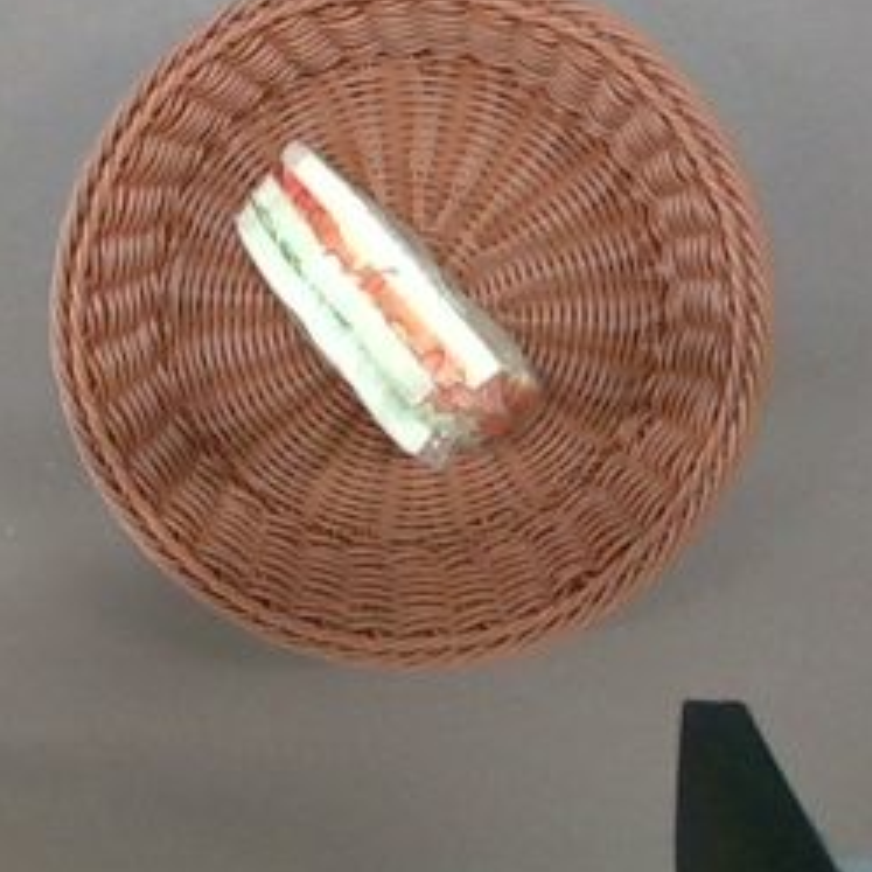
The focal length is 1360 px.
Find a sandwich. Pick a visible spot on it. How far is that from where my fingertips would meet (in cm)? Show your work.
Where the fingertips would meet: pixel (290, 720), depth ≈ 16.3 cm
Sandwich: pixel (383, 306), depth ≈ 50.8 cm
Ahead = object depth - fingertip depth = 50.8 - 16.3 = 34.5 cm
Right of the fingertips ≈ 0.9 cm
Down from the fingertips ≈ -4.4 cm
Straight-line distance = √(ahead² + right² + down²) = √(34.5² + 0.9² + (-4.4)²) = 34.8 cm
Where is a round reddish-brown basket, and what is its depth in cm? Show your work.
Location: (173, 443)
Edge pixels: (158, 564), (663, 59)
Apparent size = √((663 - 158)² + (564 - 59)²) = 714 px
Real size ≈ 29.3 cm
Depth = focal length × real size / apparent size = 1360 × 29.3 / 714 = 55.8 cm
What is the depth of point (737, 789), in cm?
12.4
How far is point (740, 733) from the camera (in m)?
0.136
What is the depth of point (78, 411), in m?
0.562
